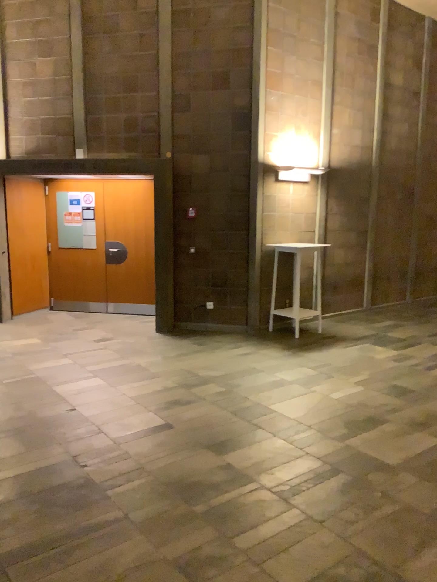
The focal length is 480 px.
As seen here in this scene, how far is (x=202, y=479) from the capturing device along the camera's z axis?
2.79 m

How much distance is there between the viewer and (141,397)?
158 inches

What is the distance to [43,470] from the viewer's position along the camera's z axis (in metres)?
2.85

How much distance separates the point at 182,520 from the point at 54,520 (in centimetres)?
63

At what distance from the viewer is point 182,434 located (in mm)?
3365

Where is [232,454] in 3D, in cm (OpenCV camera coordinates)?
(9, 109, 309)

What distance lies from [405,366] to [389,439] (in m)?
1.71

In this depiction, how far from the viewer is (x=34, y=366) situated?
189 inches

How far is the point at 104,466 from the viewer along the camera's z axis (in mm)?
2916

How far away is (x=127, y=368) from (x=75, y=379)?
538 mm

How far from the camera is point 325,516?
2473mm

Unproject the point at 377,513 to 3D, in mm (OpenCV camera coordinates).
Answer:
(829, 1187, 2496)

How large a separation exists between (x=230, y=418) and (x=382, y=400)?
4.37 feet

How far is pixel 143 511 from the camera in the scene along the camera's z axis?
2.48 metres

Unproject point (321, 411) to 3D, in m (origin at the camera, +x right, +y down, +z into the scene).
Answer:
(0.81, 1.00, 3.78)

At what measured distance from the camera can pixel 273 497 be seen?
262 cm
